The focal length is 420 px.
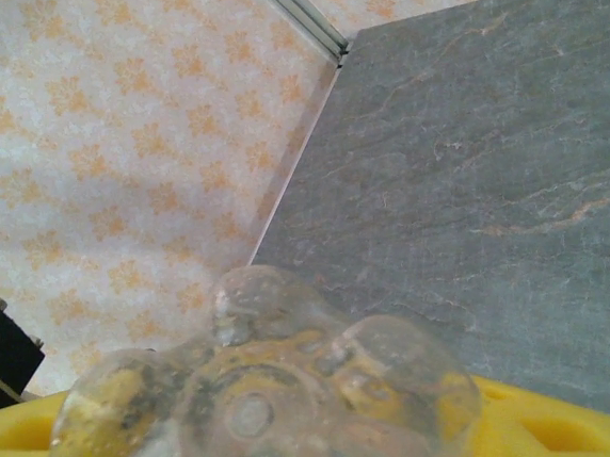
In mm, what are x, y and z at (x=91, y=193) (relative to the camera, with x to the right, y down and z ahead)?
(-321, -53, 620)

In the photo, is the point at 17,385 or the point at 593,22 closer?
the point at 17,385

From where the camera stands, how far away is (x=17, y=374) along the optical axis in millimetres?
97

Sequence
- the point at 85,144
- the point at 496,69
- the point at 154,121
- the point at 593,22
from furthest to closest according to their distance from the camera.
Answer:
the point at 154,121, the point at 85,144, the point at 496,69, the point at 593,22

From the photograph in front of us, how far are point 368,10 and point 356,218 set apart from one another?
366 mm

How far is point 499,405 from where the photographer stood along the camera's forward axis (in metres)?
0.075

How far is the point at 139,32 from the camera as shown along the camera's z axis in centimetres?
61.5

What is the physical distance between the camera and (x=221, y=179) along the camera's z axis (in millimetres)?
741

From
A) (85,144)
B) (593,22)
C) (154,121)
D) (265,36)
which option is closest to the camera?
(593,22)

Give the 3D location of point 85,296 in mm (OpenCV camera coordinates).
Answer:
(-343, 107, 644)

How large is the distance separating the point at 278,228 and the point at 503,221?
0.365m

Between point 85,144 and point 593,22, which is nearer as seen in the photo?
point 593,22

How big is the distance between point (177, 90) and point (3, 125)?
0.244 m

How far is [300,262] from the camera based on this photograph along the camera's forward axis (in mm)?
619

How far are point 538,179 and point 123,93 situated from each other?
56.4 cm

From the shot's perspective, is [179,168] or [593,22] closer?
[593,22]

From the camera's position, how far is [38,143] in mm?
568

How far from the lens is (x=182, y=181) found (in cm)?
70.0

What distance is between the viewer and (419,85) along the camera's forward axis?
0.581m

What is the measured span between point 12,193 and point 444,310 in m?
0.574

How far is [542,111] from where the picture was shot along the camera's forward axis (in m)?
0.434

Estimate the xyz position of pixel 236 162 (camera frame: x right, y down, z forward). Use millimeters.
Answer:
(-124, -119, 751)

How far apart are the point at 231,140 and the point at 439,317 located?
479mm
